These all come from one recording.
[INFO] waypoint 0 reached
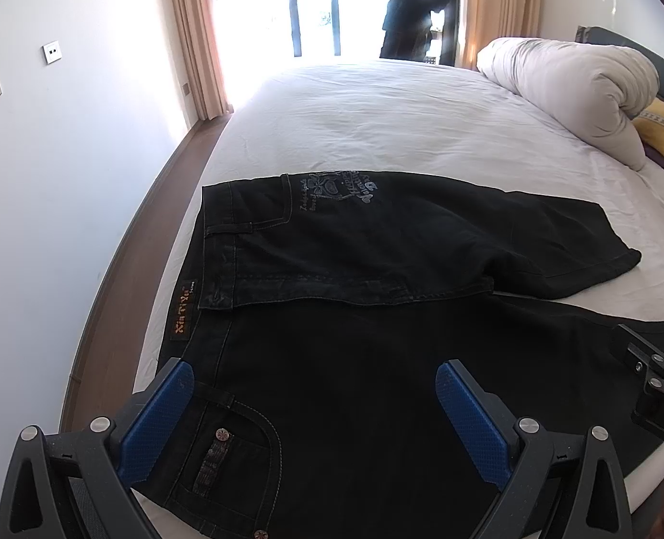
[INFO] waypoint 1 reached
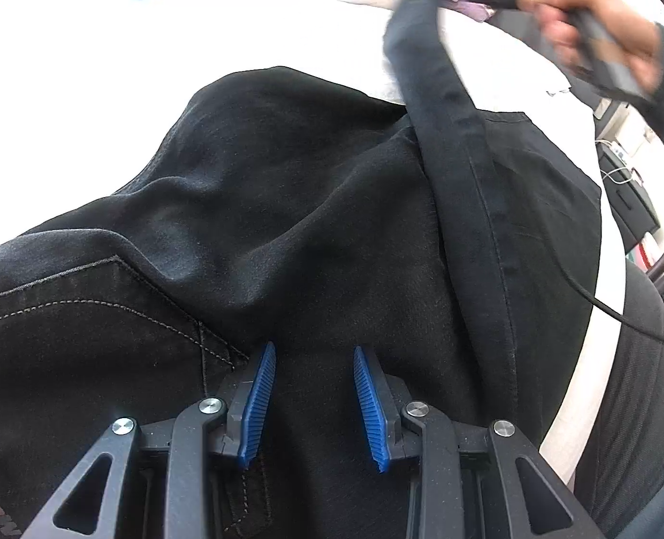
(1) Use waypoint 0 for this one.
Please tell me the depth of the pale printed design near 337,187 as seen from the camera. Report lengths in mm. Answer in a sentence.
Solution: Measured from the camera, the pale printed design near 337,187 is 400 millimetres away.
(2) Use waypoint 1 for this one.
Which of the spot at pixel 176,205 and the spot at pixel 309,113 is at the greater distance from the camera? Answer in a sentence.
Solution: Measured from the camera, the farther of the spot at pixel 176,205 and the spot at pixel 309,113 is the spot at pixel 309,113.
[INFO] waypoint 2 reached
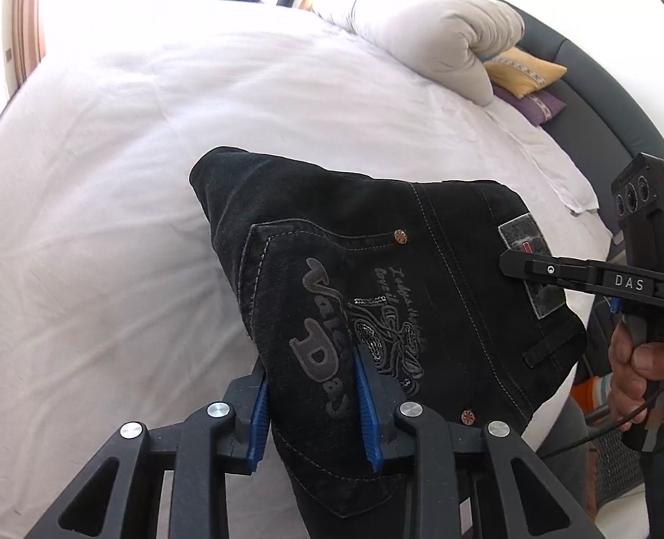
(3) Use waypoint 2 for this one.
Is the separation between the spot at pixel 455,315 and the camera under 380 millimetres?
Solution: Yes.
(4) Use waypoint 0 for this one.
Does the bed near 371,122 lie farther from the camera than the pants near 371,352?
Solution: Yes.
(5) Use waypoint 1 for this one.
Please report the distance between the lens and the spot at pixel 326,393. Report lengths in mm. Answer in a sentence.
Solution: Judging by eye, the spot at pixel 326,393 is 112 millimetres from the camera.
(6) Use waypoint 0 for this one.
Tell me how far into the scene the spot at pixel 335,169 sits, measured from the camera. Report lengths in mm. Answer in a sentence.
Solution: Seen from the camera, the spot at pixel 335,169 lies at a depth of 439 millimetres.
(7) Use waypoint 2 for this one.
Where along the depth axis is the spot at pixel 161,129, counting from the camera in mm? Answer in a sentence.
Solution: The estimated depth of the spot at pixel 161,129 from the camera is 243 millimetres.
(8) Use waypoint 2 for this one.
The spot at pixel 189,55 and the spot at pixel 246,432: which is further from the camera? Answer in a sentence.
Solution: Between the spot at pixel 189,55 and the spot at pixel 246,432, the greater distance from the camera belongs to the spot at pixel 189,55.
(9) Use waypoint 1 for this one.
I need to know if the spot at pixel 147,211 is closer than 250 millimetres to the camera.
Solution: Yes.
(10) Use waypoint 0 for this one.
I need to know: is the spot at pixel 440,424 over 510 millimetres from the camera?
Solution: No.
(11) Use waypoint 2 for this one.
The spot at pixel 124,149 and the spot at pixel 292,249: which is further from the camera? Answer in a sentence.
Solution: Between the spot at pixel 292,249 and the spot at pixel 124,149, the one that lies farther from the camera is the spot at pixel 124,149.
